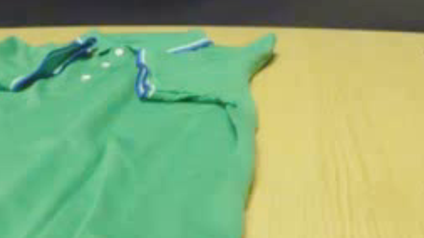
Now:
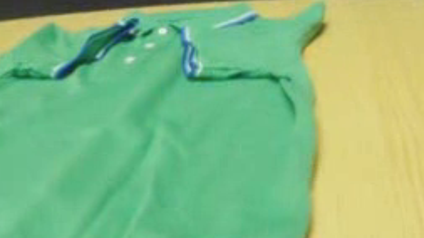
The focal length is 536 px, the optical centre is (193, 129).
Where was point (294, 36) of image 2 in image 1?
[244, 64]
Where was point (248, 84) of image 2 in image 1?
[196, 108]
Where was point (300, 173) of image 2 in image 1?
[237, 193]
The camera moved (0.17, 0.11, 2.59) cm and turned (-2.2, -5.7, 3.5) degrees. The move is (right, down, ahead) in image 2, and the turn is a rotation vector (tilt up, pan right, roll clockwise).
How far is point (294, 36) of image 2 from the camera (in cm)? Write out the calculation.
In image 1: (244, 64)
Lens distortion: too large to triangulate
Depth ≈ 49.2 cm
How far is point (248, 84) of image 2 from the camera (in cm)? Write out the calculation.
In image 1: (196, 108)
Lens distortion: too large to triangulate
Depth ≈ 40.7 cm
